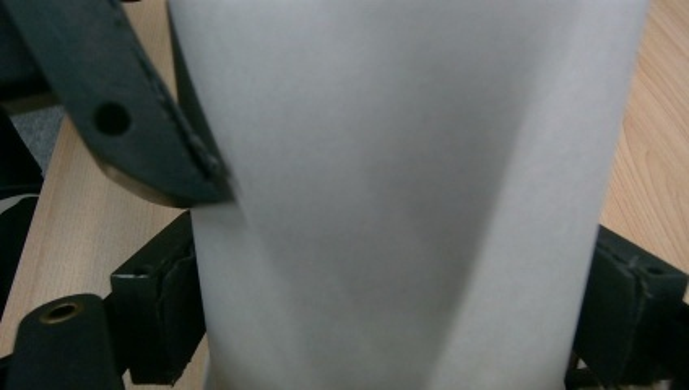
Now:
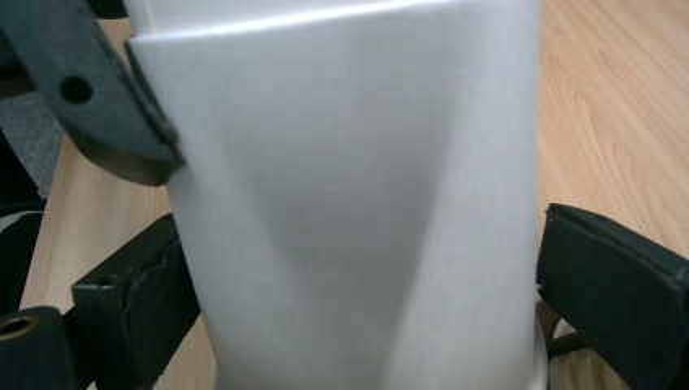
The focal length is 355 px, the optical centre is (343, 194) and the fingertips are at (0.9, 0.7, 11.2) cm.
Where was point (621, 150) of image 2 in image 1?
[655, 160]
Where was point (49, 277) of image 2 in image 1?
[40, 271]
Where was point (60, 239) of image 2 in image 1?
[53, 231]
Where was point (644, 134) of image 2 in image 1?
[680, 143]
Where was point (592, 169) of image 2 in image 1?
[623, 180]
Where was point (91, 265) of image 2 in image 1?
[85, 260]
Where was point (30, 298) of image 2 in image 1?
[18, 293]
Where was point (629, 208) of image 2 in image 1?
[662, 224]
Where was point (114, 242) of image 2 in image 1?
[110, 237]
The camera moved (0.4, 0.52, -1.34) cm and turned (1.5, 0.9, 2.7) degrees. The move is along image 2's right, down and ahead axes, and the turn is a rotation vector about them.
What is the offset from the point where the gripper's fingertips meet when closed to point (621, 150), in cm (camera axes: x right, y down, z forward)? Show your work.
Match in image 1: (655, 160)
Lens distortion: small
Without the rotation = (655, 160) rotated by (-1.5, -0.9, -2.7) degrees = (643, 155)
Shift in x = 643 - 621 = 22 px
Pixels from centre = 643 - 343 = 300 px
Depth = (focal length * move right - pixels from centre * move ahead) / shift = (355 * 0.4 - 300 * (-1.34)) / 22 = (142 - (-402)) / 22 = 544 / 22 = 24.7 cm
Right of the camera: about 19.6 cm
Down from the camera: about -3.1 cm
From the fingertips = (right, down, depth) - fingertips = (19.6, -3.1, 24.7) - (0.9, 0.7, 11.2) = (18.7, -3.8, 13.5) cm
Between the fingers? no
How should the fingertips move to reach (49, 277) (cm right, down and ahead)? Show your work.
Match in image 1: (40, 271)
Lens distortion: small
Without the rotation = (40, 271) rotated by (-1.5, -0.9, -2.7) degrees = (32, 297)
Shift in y = 297 - 277 = 20 px
Pixels from centre = 297 - 194 = 103 px
Depth = (focal length * move down - pixels from centre * move ahead) / shift = (355 * 0.52 - 103 * (-1.34)) / 20 = (184.6 - (-138.02)) / 20 = 322.62 / 20 = 16.1 cm
Right of the camera: about -13.5 cm
Down from the camera: about 3.8 cm
From the fingertips = (right, down, depth) - fingertips = (-13.5, 3.8, 16.1) - (0.9, 0.7, 11.2) = (-14.4, 3.1, 4.9) cm
Between the fingers? no
